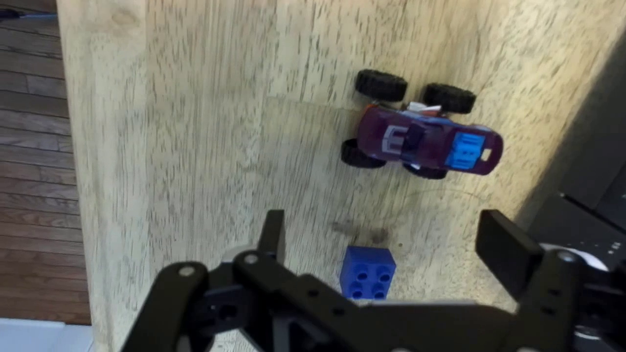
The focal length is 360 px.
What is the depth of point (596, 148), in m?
0.204
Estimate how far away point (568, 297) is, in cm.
8.9
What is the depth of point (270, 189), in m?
0.232
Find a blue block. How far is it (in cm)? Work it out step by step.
Position in the image: (368, 269)
Opposite edges: (365, 298), (369, 247)
Apparent span = √((369 − 365)² + (298 − 247)²) = 51 px
Actual span ≈ 3.6 cm
Depth = focal length × actual span / apparent span = 360 × 3.6 / 51 = 25.4 cm
